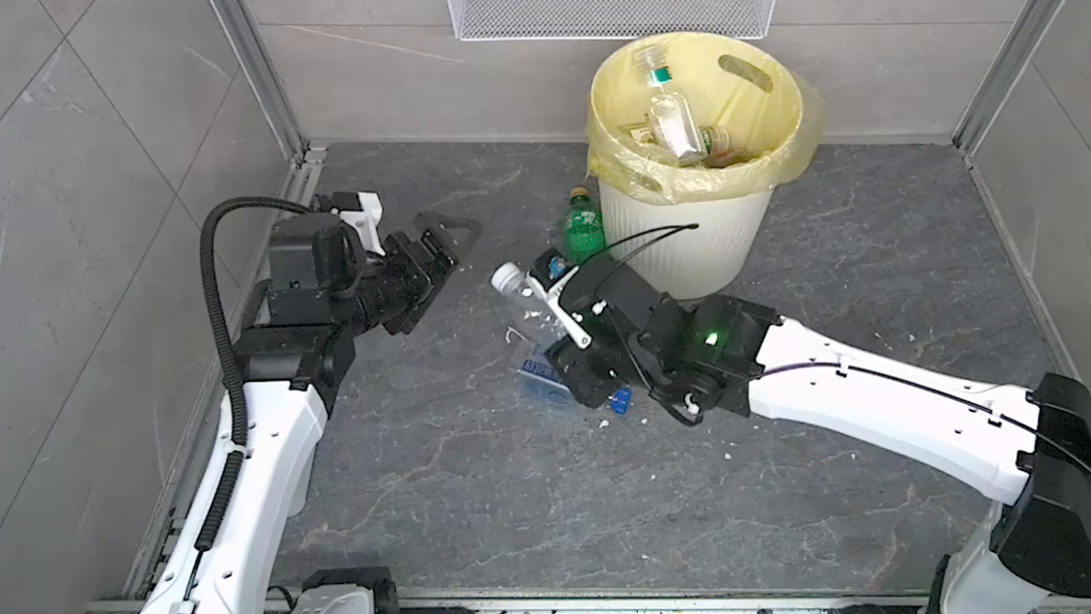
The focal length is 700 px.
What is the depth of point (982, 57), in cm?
114.2
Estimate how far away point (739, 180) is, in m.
0.790
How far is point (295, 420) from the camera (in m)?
0.503
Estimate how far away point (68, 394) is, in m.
0.752
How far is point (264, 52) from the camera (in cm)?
111.7
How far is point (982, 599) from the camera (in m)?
0.581
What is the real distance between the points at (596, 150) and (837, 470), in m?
0.497
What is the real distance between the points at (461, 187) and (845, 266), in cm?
62.3
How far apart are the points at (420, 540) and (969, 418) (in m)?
0.630
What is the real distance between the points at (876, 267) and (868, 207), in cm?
12.2
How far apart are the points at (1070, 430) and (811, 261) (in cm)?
60.5
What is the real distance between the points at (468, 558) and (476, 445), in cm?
13.3
